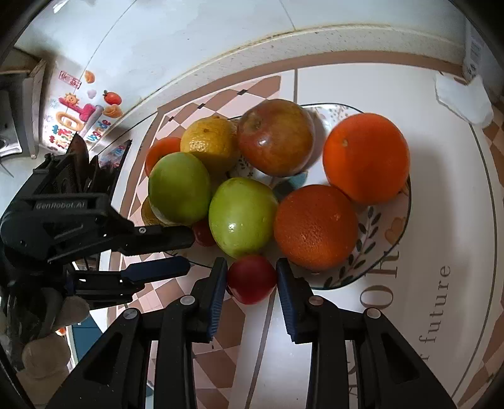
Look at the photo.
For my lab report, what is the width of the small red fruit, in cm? I'd say 2.8 cm.
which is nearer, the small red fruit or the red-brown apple That's the small red fruit.
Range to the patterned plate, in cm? Estimated at 11.1 cm.
